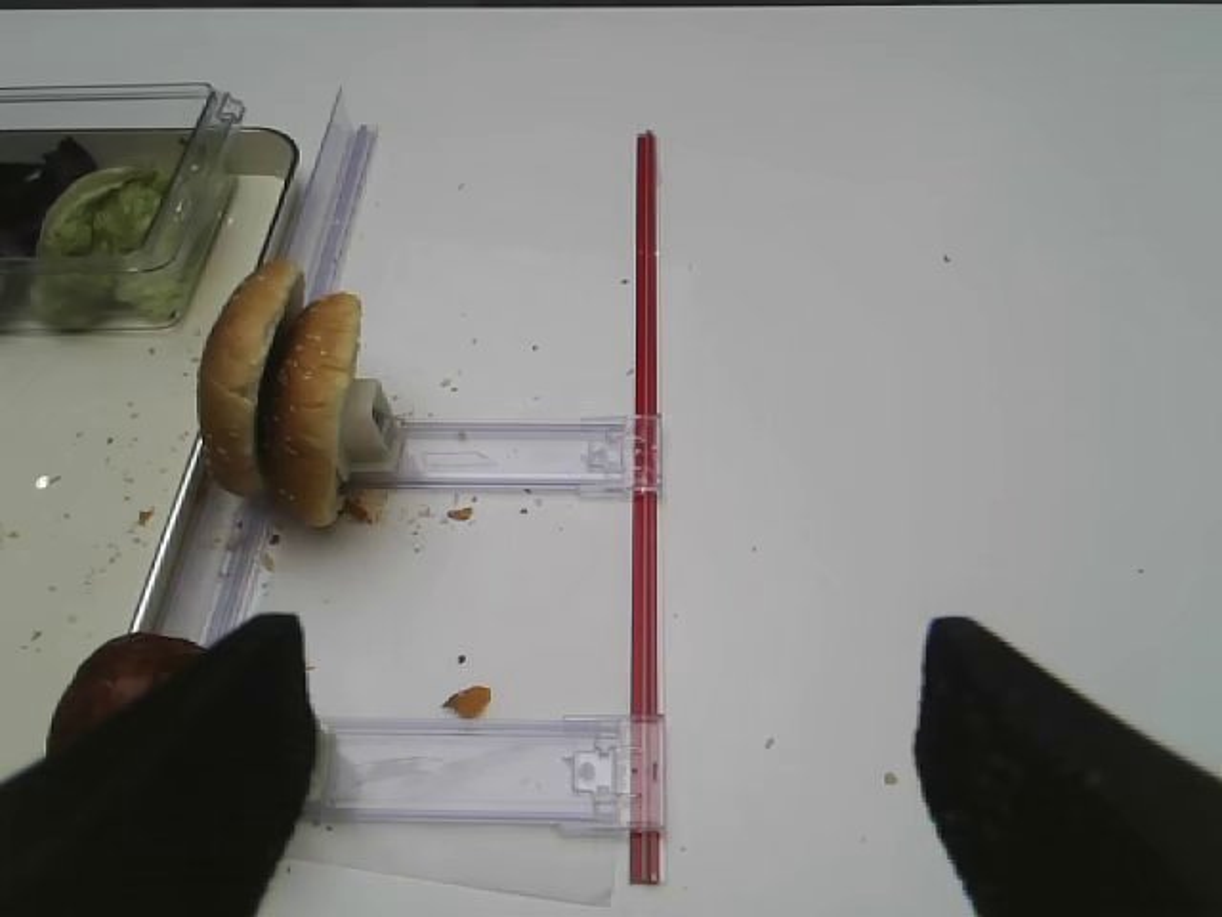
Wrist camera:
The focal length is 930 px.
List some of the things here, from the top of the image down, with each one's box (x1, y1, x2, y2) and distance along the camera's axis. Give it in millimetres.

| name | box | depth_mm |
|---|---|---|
| clear plastic container | [0, 84, 244, 331] | 473 |
| clear plastic rail | [202, 92, 376, 646] | 493 |
| beige tray | [0, 130, 298, 774] | 418 |
| red plastic strip | [630, 132, 661, 885] | 315 |
| green lettuce | [32, 168, 183, 327] | 472 |
| clear plastic rail | [349, 416, 661, 495] | 410 |
| brown crumb | [340, 489, 390, 525] | 396 |
| dark red apple | [46, 632, 204, 755] | 289 |
| brown crumb | [443, 686, 493, 718] | 345 |
| clear plastic rail | [306, 716, 664, 833] | 329 |

